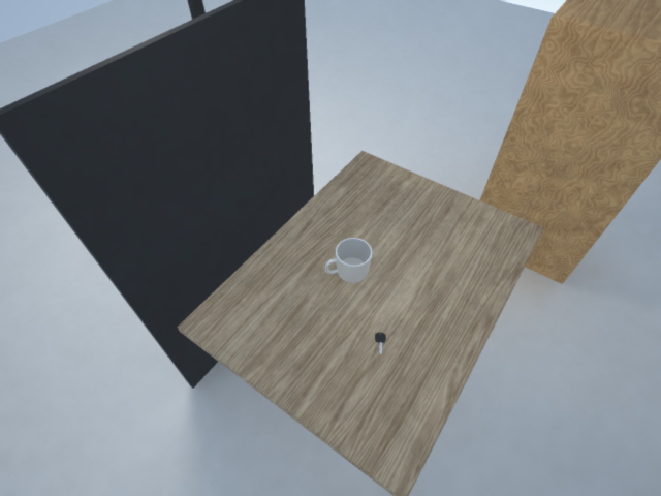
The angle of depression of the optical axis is 51 degrees.
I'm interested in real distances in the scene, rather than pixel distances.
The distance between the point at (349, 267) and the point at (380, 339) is 201 mm.
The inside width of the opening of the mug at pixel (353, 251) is 91 mm.
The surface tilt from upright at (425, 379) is 90 degrees.
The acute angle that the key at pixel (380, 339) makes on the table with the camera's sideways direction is 86 degrees.
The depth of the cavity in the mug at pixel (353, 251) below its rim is 80 mm.
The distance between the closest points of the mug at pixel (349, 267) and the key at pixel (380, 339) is 160 mm.
